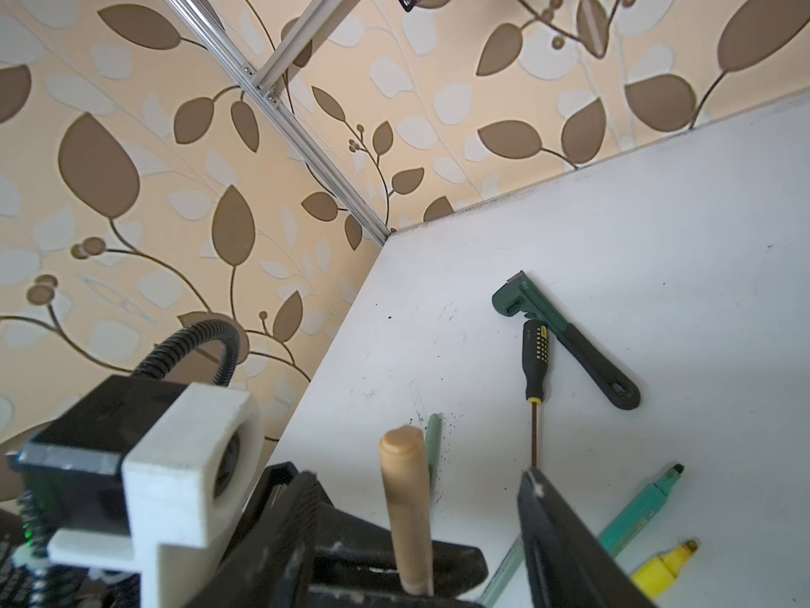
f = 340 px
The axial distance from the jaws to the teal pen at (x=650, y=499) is 0.101 m.
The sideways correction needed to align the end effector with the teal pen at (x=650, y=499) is 0.177 m to the right.
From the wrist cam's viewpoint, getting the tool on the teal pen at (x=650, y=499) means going down.
